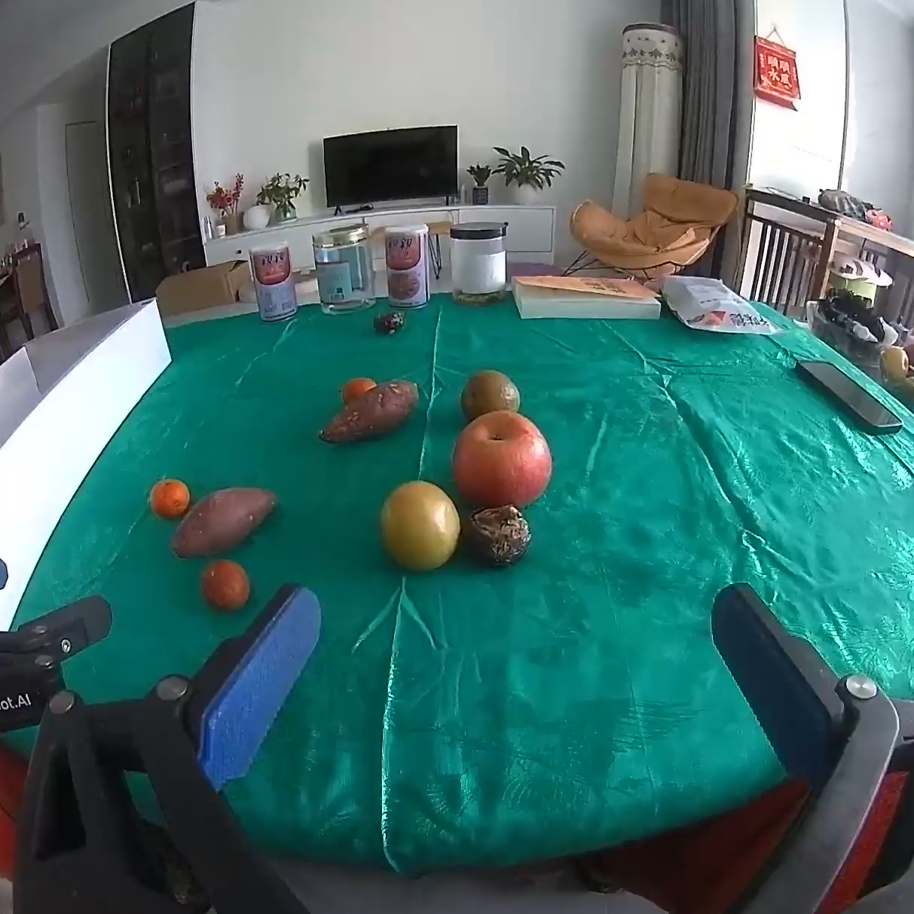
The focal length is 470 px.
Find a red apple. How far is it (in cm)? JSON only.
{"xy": [499, 460], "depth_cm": 29.1}
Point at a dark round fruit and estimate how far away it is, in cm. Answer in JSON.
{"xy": [499, 534], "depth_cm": 27.4}
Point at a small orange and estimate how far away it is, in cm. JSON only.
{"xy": [169, 493], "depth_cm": 28.8}
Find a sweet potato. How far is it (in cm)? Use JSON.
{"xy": [224, 518], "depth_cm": 26.2}
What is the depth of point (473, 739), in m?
0.191
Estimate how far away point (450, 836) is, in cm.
15.0
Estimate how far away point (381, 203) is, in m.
2.657
